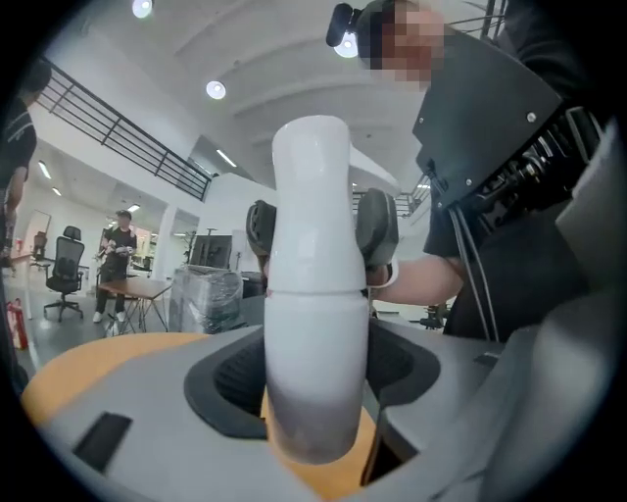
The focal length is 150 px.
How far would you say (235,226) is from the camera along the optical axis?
4.416 m

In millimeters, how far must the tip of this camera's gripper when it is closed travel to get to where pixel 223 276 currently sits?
2030

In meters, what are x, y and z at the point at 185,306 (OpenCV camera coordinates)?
(-1.618, 0.746, 1.447)

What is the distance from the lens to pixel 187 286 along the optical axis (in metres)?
1.510

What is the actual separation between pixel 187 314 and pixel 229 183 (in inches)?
198.59

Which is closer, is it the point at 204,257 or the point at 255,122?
the point at 204,257

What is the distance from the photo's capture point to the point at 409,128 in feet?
15.583

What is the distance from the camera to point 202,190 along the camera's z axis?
17.207ft

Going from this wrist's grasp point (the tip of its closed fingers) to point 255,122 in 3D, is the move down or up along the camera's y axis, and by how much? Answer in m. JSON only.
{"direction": "up", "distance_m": 6.115}

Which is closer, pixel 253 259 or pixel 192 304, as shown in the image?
pixel 192 304

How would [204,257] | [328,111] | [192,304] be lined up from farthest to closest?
[328,111], [204,257], [192,304]

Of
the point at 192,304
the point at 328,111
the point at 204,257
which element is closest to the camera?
the point at 192,304

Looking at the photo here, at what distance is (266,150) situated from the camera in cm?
740.6

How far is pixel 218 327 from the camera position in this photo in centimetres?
151.5

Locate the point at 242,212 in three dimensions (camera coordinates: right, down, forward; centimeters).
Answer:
(-230.6, -114.3, 444.3)

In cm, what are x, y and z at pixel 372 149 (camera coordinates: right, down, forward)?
(302.1, -502.3, 645.4)

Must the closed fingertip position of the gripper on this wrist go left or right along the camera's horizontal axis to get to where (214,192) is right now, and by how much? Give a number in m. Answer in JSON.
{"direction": "left", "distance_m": 4.016}

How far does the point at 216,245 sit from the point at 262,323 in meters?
3.419

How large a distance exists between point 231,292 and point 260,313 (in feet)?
2.336

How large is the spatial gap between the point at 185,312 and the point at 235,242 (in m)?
2.329

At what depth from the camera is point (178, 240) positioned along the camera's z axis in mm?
7840

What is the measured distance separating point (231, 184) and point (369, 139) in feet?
21.399

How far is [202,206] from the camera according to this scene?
198.99 inches

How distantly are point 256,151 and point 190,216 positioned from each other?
17.683ft

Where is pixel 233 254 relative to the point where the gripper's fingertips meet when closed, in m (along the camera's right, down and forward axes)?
(-2.144, 0.132, 3.545)

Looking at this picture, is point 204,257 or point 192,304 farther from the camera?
point 204,257

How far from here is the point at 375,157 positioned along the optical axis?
689.0cm
